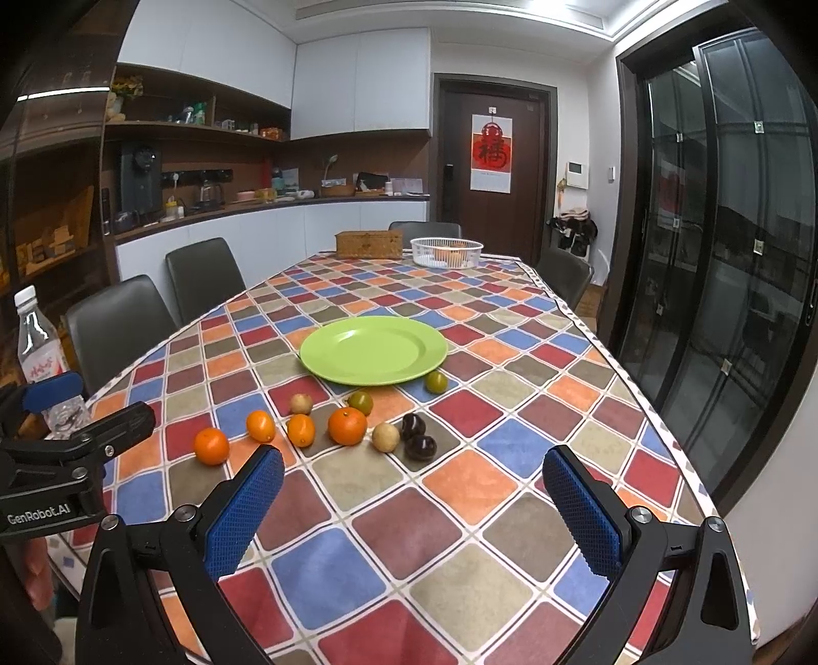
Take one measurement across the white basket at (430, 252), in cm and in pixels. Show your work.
True size ≈ 23.3 cm
Edges: (412, 251), (480, 254)
Size in the image = √((480 - 412)² + (254 - 251)²) = 68 px
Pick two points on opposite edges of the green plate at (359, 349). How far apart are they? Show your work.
True size ≈ 21.7 cm
Edges: (299, 354), (447, 347)
Size in the image = √((447 - 299)² + (354 - 347)²) = 148 px
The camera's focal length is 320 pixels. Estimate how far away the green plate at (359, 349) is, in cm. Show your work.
Depth = focal length · true size / size in the image = 320 · 21.7 / 148 = 46.9 cm
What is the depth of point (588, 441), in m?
0.309
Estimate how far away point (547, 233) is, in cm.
223.4
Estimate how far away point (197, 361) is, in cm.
44.6
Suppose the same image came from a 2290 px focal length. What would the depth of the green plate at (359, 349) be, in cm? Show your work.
Depth = focal length · true size / size in the image = 2290 · 21.7 / 148 = 335.8 cm
